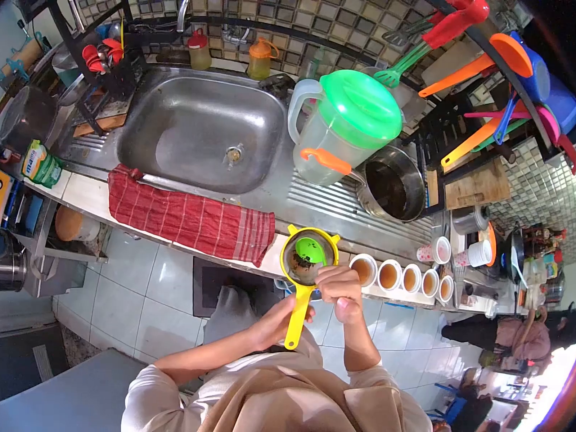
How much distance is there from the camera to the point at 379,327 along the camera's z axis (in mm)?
1413

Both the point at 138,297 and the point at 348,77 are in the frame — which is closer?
the point at 348,77

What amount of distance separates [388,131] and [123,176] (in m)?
0.58

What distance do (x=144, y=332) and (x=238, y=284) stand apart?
28.61 inches

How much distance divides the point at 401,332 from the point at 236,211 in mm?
1718

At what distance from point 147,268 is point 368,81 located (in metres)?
1.46

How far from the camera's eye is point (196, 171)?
0.62 m

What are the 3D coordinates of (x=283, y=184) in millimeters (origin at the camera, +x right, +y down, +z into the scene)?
(-10, -76, 531)

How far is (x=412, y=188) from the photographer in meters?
0.56

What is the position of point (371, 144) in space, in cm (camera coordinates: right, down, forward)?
(14.7, -12.3, 35.1)

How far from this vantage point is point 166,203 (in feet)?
1.44

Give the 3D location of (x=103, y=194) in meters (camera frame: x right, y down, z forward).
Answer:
(-0.450, -0.058, 0.404)

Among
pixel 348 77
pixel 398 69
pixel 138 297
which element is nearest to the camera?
pixel 398 69

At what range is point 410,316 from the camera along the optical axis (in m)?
1.45

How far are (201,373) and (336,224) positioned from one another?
1.440 ft

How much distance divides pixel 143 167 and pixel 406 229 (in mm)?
819

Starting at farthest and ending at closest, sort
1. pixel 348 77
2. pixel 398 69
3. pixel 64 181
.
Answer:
pixel 64 181, pixel 348 77, pixel 398 69

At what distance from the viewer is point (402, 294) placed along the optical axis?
521mm

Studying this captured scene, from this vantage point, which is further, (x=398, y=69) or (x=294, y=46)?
(x=294, y=46)

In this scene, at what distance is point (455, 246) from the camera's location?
0.62 m

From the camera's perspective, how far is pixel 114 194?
406mm

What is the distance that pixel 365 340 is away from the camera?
318 millimetres

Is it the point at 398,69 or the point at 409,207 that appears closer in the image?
the point at 398,69
